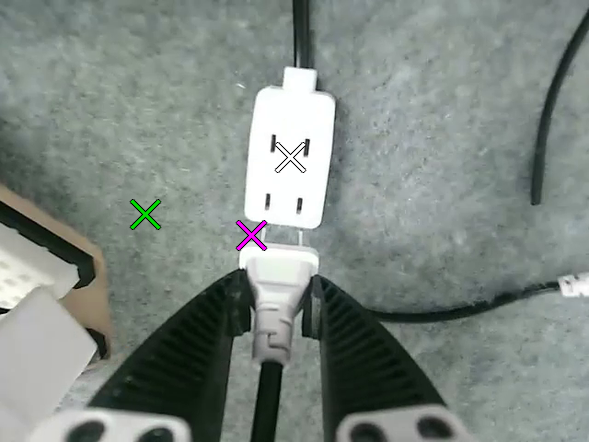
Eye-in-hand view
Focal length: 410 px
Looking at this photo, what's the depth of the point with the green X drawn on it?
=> 7.5 inches
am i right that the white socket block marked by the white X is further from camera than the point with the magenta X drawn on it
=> No
